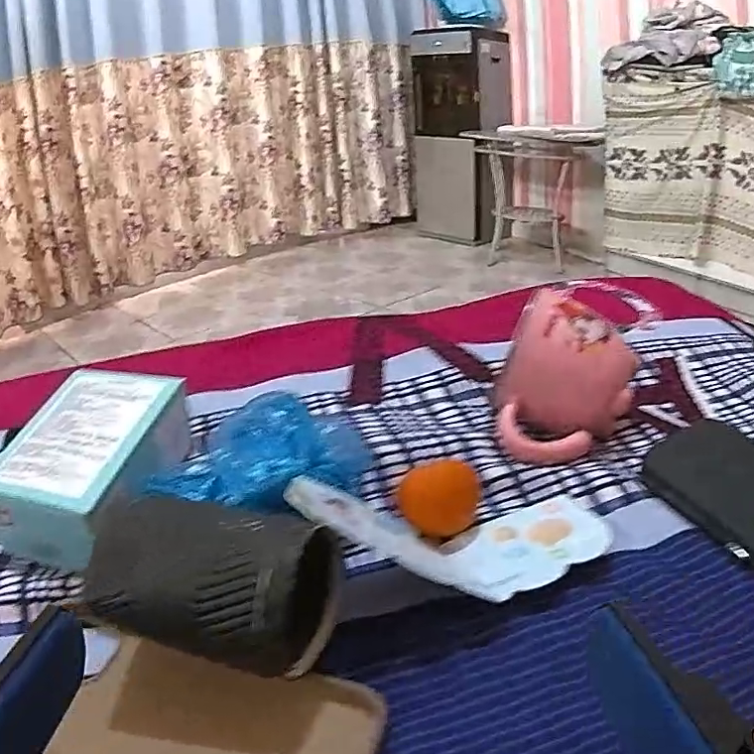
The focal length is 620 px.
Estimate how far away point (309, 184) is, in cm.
260.1
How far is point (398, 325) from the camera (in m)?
0.423
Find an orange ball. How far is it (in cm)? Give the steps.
Position in the image: (438, 496)
Endpoints: (413, 467), (469, 527)
Span in the image = √((469 - 413)² + (527 - 467)²) = 82 px
True span ≈ 3.8 cm
Depth = focal length × true span / span in the image = 620 × 3.8 / 82 = 28.7 cm
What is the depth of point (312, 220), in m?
2.694
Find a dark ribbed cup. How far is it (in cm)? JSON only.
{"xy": [212, 588], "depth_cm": 18.6}
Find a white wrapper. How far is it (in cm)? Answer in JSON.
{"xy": [490, 549], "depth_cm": 26.3}
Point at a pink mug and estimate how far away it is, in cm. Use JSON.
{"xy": [569, 390], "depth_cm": 30.6}
